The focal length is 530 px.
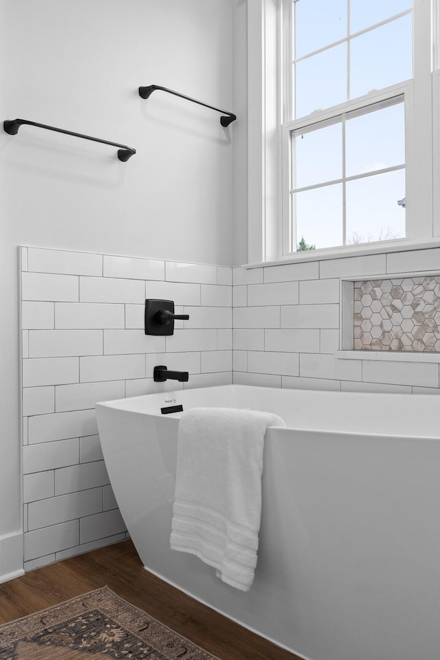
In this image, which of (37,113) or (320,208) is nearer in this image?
(37,113)

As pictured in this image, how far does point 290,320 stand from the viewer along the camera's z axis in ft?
8.49

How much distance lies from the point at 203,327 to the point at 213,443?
126cm

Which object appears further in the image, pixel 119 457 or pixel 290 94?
pixel 290 94

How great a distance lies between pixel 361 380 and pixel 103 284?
120 centimetres

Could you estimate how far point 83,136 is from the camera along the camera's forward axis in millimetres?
2146

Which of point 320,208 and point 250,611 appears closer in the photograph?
point 250,611

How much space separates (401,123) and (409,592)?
1.93m

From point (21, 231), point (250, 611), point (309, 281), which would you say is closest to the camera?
point (250, 611)

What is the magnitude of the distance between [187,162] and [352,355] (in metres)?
1.25

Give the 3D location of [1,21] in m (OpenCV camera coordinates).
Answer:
(-0.81, -1.15, 1.96)

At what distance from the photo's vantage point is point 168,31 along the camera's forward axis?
254cm

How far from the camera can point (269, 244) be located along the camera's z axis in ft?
9.03

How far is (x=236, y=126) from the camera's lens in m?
2.86

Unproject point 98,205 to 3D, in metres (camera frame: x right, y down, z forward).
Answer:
(-0.52, -0.53, 2.27)

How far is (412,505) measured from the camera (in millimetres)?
1154

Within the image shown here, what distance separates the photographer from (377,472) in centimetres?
119

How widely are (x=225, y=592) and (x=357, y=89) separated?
2237 millimetres

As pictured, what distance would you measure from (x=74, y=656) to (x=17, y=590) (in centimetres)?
49

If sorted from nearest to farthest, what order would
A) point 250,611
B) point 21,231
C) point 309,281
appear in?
point 250,611
point 21,231
point 309,281

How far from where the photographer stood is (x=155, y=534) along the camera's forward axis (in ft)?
6.07

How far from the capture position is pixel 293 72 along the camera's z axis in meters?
2.79

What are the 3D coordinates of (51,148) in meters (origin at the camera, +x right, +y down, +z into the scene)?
(-0.68, -0.73, 2.12)
